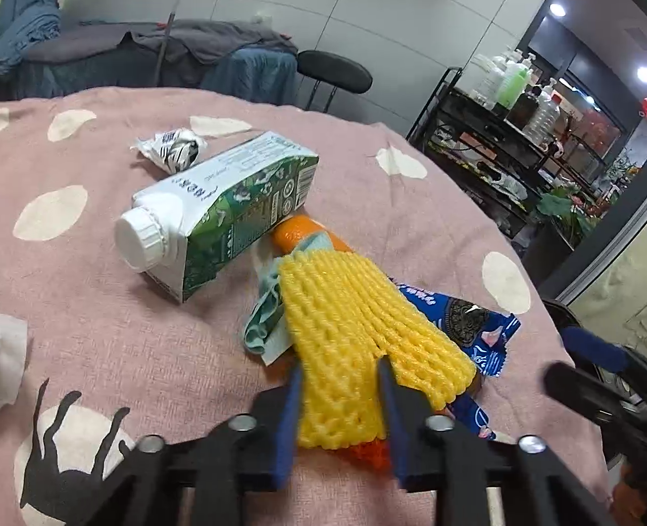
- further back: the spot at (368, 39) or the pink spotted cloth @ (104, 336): spot at (368, 39)
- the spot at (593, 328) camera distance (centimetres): 137.0
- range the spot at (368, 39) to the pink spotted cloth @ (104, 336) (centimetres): 136.1
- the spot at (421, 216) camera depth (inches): 10.7
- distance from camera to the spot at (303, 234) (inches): 7.5
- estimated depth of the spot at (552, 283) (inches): 57.1
